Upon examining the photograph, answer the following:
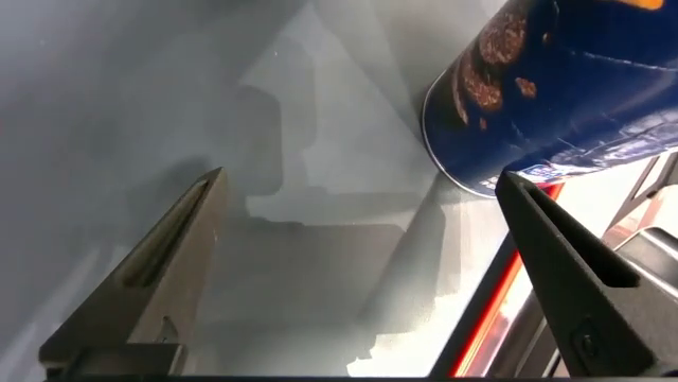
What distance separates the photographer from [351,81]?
6.31 inches

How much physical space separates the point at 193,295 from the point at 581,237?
11.1 centimetres

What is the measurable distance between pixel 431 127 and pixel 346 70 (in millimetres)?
47

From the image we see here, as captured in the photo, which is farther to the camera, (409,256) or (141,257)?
(409,256)

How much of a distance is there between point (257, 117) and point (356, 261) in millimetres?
75

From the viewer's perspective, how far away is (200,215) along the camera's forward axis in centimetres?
10.8

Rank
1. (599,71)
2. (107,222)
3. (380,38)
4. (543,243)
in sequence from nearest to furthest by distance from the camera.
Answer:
(599,71) < (543,243) < (107,222) < (380,38)

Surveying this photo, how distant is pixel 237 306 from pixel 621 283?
12.3cm

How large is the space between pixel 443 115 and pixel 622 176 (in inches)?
13.50

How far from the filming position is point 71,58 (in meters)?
0.148

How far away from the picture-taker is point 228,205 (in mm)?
145

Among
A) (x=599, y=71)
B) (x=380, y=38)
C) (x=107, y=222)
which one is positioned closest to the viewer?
(x=599, y=71)

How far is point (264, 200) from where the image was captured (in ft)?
0.481

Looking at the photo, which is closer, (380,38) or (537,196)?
(537,196)

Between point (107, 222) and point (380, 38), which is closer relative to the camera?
point (107, 222)

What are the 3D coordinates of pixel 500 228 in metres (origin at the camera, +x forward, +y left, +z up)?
(0.157, -0.074, -0.014)

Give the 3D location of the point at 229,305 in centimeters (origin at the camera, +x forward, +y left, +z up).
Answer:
(13.8, 4.2, -4.2)

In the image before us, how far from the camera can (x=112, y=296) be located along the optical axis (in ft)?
0.257

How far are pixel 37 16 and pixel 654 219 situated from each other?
45.5 cm

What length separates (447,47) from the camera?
16.9 centimetres

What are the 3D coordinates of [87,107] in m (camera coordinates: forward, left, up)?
(0.145, 0.103, 0.037)

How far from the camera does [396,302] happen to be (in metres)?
0.145

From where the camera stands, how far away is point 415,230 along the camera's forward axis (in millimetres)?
151
